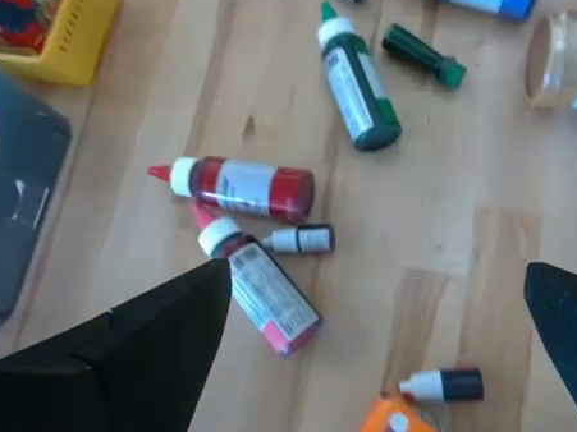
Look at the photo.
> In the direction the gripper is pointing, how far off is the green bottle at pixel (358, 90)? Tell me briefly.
Looks like 184 millimeters.
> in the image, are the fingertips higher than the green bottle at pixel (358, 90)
No.
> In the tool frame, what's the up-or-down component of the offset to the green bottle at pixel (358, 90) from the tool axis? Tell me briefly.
Around 34 millimeters up, I think.
